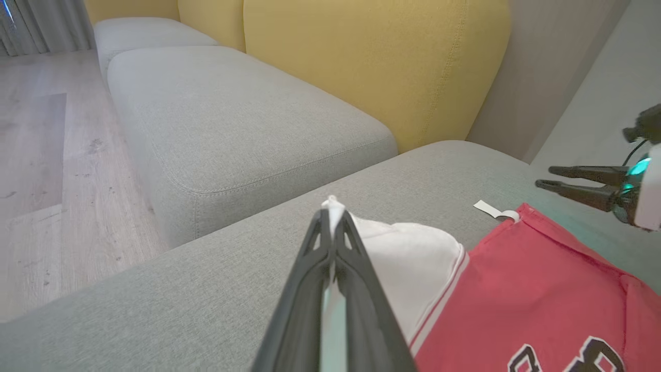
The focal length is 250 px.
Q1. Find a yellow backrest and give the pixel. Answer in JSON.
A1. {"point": [387, 62]}

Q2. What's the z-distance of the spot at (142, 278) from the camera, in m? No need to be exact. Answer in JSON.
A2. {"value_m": 0.25}

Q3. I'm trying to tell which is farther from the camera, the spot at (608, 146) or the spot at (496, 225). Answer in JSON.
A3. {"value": "spot at (608, 146)"}

